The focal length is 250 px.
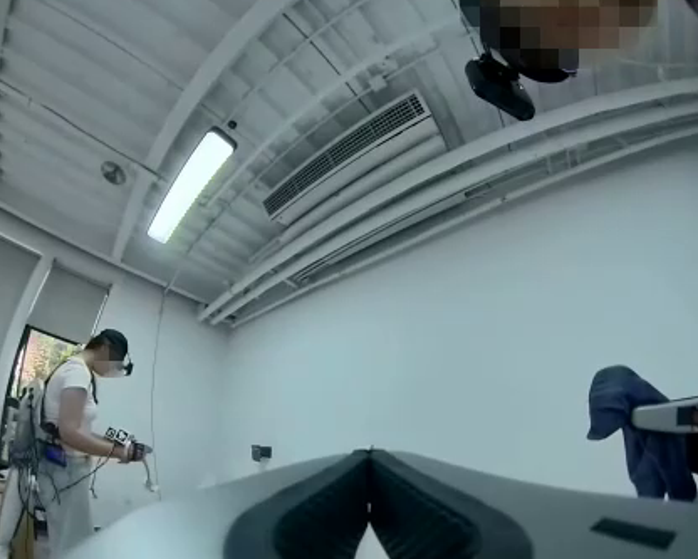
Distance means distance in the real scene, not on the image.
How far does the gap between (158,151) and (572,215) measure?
250.0 cm

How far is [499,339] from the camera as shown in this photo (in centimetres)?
114.6

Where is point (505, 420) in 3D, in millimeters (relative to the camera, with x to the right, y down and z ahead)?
(735, 636, 933)

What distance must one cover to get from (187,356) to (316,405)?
1.829m

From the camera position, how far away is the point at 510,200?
1485 millimetres

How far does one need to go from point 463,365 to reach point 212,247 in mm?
2397

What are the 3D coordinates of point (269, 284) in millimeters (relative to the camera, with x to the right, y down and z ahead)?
(-725, 35, 2268)

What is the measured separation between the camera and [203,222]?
2.101 metres

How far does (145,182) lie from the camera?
1.508 meters

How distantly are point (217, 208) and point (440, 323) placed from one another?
6.311 ft

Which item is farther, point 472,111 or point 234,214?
point 234,214

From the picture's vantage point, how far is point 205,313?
268.3 cm

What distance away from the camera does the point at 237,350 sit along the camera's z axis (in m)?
2.801

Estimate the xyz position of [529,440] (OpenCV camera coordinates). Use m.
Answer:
(0.809, 0.691, 0.822)

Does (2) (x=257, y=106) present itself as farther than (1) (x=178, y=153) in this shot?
No

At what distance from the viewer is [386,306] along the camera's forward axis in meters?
1.721

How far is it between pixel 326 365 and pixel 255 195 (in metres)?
1.411

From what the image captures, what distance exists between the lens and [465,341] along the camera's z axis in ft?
4.121

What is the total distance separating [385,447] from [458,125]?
6.622 ft

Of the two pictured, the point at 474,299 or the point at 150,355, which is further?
the point at 150,355

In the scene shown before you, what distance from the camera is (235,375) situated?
102.06 inches

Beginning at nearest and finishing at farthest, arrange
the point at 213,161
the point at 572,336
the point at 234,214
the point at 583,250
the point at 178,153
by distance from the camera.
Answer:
1. the point at 572,336
2. the point at 583,250
3. the point at 213,161
4. the point at 178,153
5. the point at 234,214

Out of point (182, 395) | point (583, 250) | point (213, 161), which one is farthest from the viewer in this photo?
point (182, 395)
